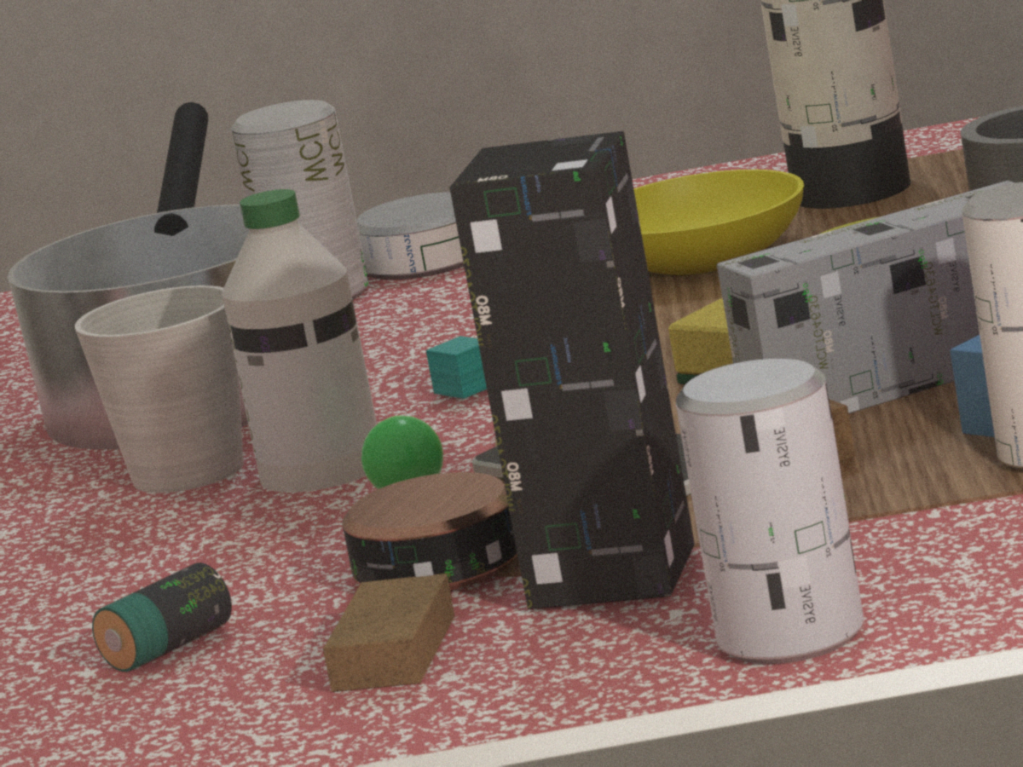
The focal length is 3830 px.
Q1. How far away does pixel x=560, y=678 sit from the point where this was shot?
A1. about 5.6 ft

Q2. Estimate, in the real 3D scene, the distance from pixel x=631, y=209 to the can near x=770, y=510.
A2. about 0.6 ft

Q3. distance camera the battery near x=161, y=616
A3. about 5.9 ft

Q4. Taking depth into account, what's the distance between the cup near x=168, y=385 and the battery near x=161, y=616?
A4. about 0.9 ft

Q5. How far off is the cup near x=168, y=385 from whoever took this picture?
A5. about 6.7 ft

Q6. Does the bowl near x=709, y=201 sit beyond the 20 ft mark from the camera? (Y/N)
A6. N

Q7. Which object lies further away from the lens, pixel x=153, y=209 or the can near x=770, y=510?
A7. pixel x=153, y=209

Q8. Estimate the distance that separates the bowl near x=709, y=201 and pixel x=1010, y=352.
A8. about 1.9 ft

